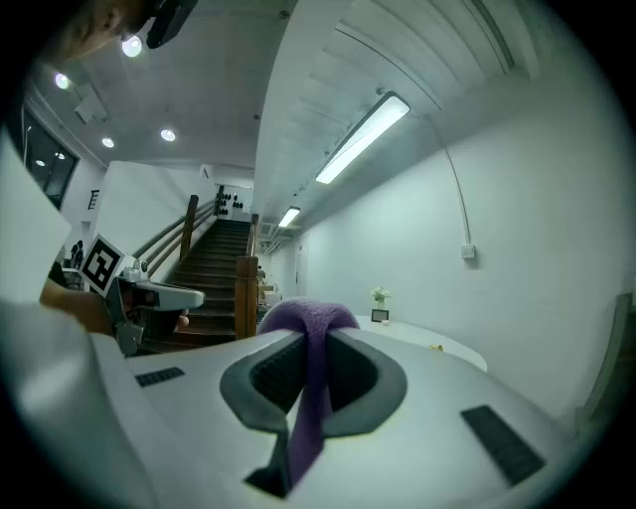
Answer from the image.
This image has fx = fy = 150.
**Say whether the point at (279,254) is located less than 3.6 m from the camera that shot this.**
no

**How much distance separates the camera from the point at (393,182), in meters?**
1.388 m

